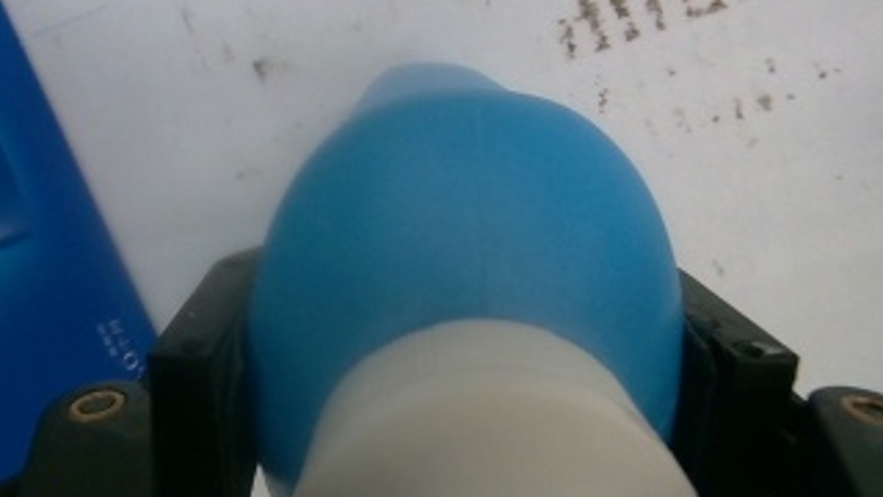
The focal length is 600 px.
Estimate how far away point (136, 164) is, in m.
0.240
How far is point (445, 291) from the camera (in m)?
0.074
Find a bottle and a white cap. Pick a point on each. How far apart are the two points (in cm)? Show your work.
Bottle: pixel (464, 310), depth: about 7.3 cm
White cap: pixel (492, 470), depth: about 5.1 cm
Gap across the image: about 1.1 cm
Depth gap = 7.3 - 5.1 = 2.2 cm
Straight-line distance = sqrt(gap across the image^2 + depth gap^2) = sqrt(1.1^2 + 2.2^2) = 2.5 cm
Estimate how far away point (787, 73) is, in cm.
22.7
